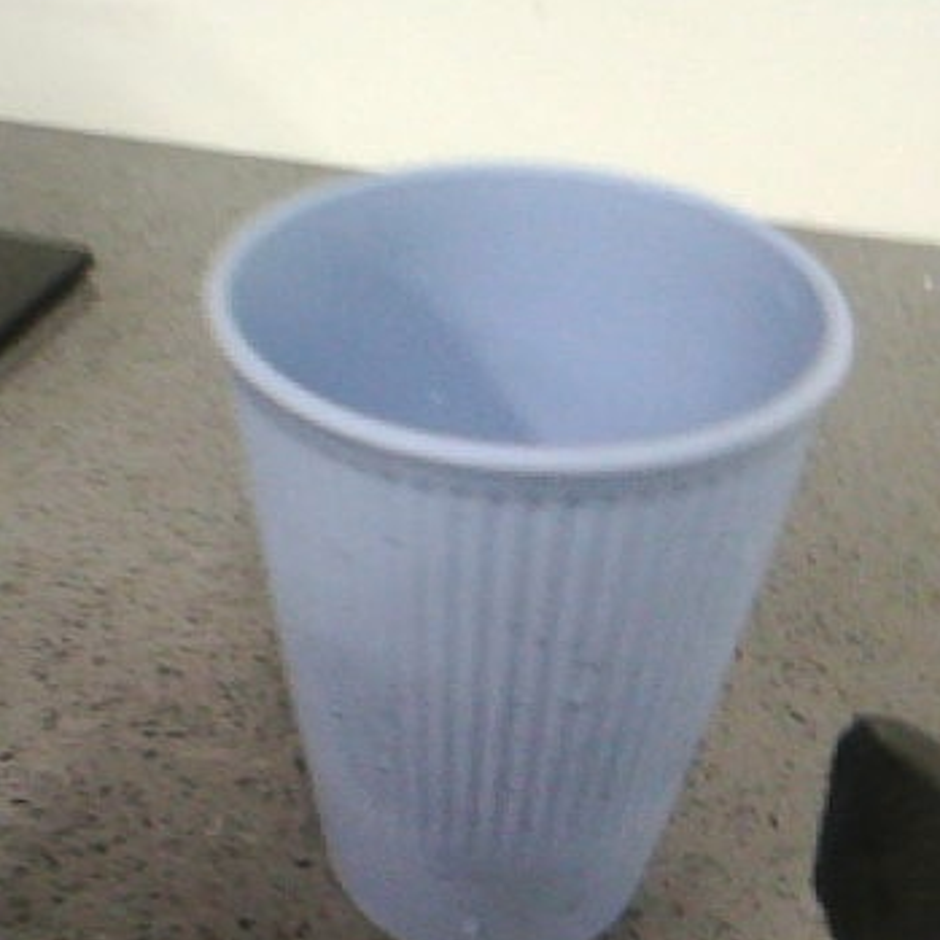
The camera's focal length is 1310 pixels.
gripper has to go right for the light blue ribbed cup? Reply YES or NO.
YES
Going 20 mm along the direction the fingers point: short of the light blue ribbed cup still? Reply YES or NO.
YES
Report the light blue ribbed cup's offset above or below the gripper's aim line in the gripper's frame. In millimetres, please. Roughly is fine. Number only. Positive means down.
-6
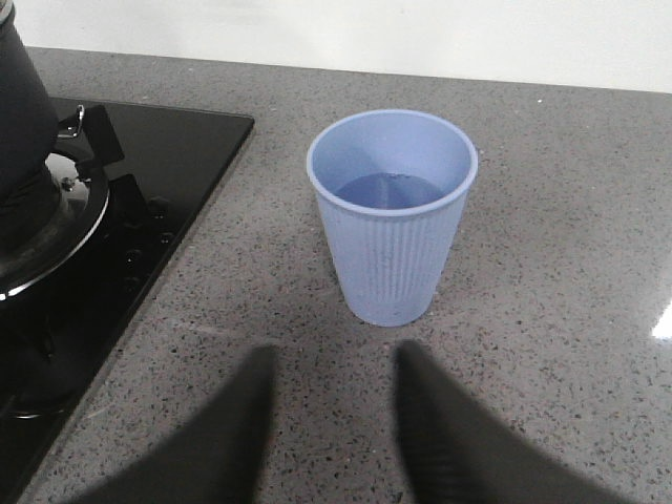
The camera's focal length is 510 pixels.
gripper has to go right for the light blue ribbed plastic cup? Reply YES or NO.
YES
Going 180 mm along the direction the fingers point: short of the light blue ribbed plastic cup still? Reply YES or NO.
NO
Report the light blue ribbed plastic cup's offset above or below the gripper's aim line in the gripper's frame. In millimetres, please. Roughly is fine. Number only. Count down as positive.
-4
